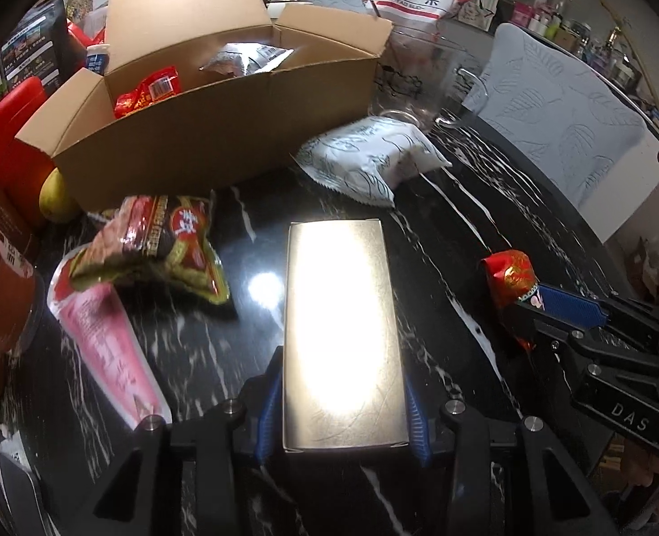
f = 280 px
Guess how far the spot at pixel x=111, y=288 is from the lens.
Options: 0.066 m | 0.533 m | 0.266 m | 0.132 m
0.132 m
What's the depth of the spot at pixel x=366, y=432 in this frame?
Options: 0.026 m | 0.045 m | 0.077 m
0.077 m
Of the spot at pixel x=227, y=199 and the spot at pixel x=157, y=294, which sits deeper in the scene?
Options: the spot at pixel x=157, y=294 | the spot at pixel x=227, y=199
the spot at pixel x=227, y=199
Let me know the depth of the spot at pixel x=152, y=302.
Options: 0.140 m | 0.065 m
0.140 m
